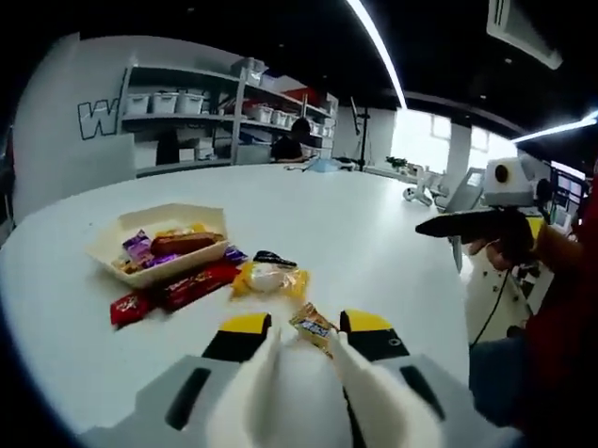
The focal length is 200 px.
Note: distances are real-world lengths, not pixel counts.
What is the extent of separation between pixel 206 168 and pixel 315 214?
88.6 centimetres

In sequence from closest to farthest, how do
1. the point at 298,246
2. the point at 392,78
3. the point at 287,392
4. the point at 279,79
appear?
1. the point at 287,392
2. the point at 298,246
3. the point at 392,78
4. the point at 279,79

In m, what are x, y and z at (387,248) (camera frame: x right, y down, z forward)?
(0.142, 0.038, 0.297)

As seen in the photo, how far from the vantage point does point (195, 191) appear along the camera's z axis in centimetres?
52.9

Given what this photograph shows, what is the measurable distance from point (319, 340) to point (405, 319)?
3.52 inches

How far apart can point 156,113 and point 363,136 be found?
86.02 inches

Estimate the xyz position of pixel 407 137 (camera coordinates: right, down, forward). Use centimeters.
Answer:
(282.7, -227.3, 430.6)

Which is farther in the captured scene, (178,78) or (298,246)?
(178,78)

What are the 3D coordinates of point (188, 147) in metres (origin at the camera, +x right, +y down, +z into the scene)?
(-1.440, -1.001, 2.171)

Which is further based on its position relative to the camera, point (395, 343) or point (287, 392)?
point (287, 392)

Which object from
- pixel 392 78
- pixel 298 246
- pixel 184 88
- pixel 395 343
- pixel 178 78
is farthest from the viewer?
pixel 392 78

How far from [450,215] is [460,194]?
945 millimetres

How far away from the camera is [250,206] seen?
16.98 inches

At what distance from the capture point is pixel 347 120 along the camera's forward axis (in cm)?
467.9

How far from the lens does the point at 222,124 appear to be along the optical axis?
98.93 inches

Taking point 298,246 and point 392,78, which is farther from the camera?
point 392,78

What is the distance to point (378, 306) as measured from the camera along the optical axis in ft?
0.562

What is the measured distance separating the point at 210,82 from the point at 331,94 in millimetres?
3346

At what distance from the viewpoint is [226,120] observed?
2.111m

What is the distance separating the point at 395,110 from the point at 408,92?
0.841 meters

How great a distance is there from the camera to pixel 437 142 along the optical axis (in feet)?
12.818

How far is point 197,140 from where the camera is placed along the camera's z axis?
2121mm

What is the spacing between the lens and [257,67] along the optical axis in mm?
2115
